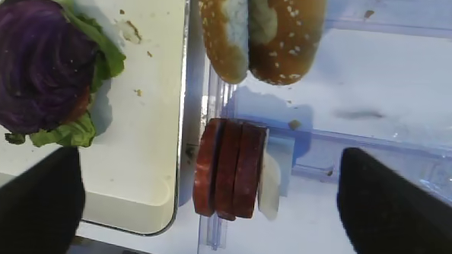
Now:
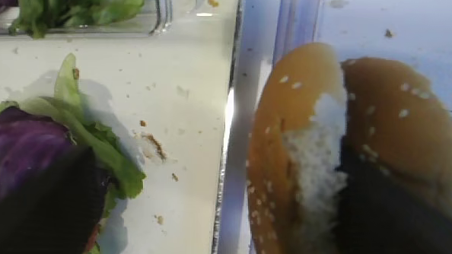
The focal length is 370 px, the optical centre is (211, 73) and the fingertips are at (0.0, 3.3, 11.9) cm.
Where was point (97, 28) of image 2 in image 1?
out of view
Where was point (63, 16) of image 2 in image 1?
out of view
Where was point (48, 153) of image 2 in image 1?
[47, 27]
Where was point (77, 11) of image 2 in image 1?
out of view
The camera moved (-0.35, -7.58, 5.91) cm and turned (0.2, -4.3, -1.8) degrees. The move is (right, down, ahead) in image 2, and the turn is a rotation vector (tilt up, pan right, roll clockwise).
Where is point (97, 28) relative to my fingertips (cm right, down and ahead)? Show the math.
In image 1: out of view, so can't triangulate
Estimated depth ~ 17.5 cm
Right of the camera = (x - centre x) * depth / focal length = (97 - 211) * 17.5 / 370 = -5.4 cm
Down from the camera = (y - centre y) * depth / focal length = (28 - 73) * 17.5 / 370 = -2.1 cm
From the fingertips = (right, down, depth) - fingertips = (-5.4, -2.1, 17.5) - (0.0, 3.3, 11.9) = (-5.4, -5.4, 5.6) cm
Between the fingers? no
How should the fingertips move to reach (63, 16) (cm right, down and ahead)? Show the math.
In image 1: out of view, so can't triangulate
Estimated depth ~ 17.0 cm
Right of the camera = (x - centre x) * depth / focal length = (63 - 211) * 17.0 / 370 = -6.8 cm
Down from the camera = (y - centre y) * depth / focal length = (16 - 73) * 17.0 / 370 = -2.6 cm
From the fingertips = (right, down, depth) - fingertips = (-6.8, -2.6, 17.0) - (0.0, 3.3, 11.9) = (-6.8, -5.9, 5.1) cm
Between the fingers? no
